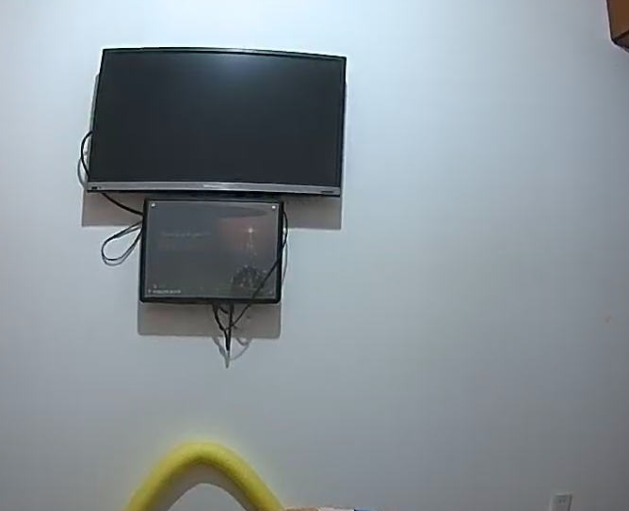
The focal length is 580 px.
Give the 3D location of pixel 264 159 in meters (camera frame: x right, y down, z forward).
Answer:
(-0.143, -0.275, 1.632)

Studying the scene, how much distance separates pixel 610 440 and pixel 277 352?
127.3 cm

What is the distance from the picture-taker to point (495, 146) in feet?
6.039

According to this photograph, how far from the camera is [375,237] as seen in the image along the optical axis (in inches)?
68.71

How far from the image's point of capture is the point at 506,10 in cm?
189.4

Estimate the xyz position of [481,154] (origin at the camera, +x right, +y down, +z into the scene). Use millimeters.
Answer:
(534, -343, 1827)

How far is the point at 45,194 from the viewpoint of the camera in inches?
62.71

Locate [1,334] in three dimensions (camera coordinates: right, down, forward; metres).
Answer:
(-0.931, 0.191, 1.532)

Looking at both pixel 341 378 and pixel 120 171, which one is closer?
pixel 120 171

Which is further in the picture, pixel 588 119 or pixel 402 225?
pixel 588 119

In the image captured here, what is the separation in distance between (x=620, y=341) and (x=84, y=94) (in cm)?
198.4

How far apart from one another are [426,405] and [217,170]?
94.4 centimetres

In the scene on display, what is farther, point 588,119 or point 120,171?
point 588,119

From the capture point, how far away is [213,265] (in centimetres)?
157.9

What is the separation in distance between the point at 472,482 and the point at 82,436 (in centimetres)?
124.9

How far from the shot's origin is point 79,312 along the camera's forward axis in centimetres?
158.1

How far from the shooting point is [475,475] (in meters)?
1.748

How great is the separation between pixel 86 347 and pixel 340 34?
4.030 feet

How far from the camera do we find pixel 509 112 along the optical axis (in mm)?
1859

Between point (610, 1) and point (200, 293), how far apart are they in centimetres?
189.8

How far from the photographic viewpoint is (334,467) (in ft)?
5.481
